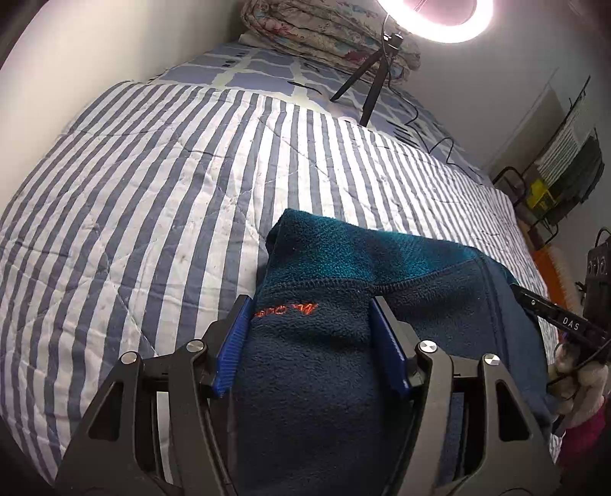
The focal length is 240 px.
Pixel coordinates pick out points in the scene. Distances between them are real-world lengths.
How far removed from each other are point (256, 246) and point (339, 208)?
94 millimetres

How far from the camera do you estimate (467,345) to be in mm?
111

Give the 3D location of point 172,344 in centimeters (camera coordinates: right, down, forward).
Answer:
(-7.4, 5.6, 10.4)

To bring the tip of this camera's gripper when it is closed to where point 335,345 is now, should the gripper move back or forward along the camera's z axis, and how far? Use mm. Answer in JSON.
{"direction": "back", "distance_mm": 35}

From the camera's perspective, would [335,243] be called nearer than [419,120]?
Yes

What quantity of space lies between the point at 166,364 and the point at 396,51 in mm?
505

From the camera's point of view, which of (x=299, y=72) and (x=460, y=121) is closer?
(x=299, y=72)

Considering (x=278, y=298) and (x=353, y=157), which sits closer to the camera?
(x=278, y=298)

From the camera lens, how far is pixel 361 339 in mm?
99

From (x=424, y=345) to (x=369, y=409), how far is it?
0.115 feet

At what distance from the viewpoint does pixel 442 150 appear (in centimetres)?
57.7

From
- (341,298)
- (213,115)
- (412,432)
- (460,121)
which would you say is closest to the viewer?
(412,432)

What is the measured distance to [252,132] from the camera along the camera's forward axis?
0.808 feet

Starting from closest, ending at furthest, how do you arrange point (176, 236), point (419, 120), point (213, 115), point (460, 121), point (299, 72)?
point (176, 236) → point (213, 115) → point (299, 72) → point (419, 120) → point (460, 121)

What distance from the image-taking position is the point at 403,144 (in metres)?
0.40

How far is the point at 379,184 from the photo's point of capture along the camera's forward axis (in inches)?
10.68

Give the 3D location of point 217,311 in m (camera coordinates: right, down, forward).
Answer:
(-0.052, 0.040, 0.125)

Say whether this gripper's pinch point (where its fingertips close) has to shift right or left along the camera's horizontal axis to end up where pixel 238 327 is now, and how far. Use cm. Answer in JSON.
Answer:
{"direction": "left", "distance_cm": 2.9}

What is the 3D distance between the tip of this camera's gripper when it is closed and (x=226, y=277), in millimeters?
53

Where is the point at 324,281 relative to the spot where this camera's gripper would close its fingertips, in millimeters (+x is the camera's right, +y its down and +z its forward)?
(8, -16, -14)

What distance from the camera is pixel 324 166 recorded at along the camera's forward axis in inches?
9.87

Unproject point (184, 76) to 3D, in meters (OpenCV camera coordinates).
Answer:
(-0.246, -0.331, 0.333)

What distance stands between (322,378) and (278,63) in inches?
29.07

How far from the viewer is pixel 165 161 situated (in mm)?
180

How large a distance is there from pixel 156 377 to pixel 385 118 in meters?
0.65

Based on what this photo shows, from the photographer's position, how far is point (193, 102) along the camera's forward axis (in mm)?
251

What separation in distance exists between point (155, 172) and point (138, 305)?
0.12 m
